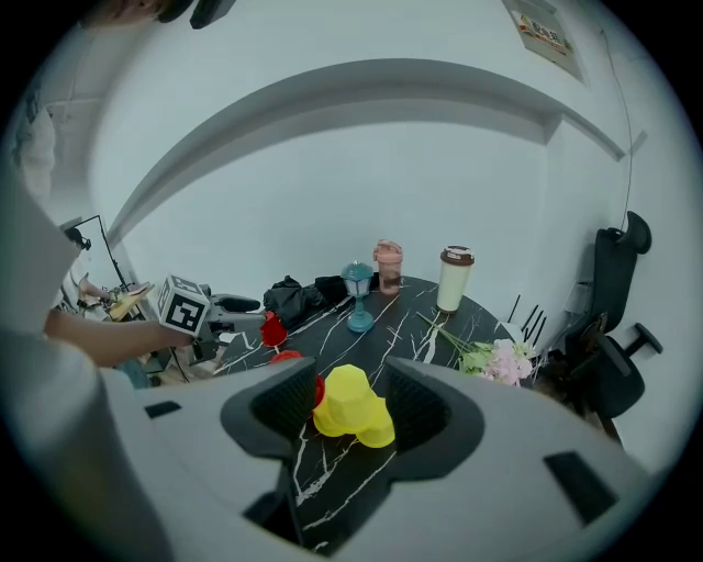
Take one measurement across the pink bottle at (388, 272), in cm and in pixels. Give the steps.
True size ≈ 18.9 cm
Opposite edges: (388, 240), (388, 294)
Size in the image = 294 - 240 = 54 px
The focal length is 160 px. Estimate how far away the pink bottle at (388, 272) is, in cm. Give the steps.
Distance = focal length · true size / size in the image = 160 · 18.9 / 54 = 56.0 cm
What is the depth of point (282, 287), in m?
0.554
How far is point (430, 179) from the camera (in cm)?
53.3
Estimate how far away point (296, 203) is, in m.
0.645
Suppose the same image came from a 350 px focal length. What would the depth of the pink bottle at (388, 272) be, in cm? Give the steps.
Distance = focal length · true size / size in the image = 350 · 18.9 / 54 = 122.5 cm
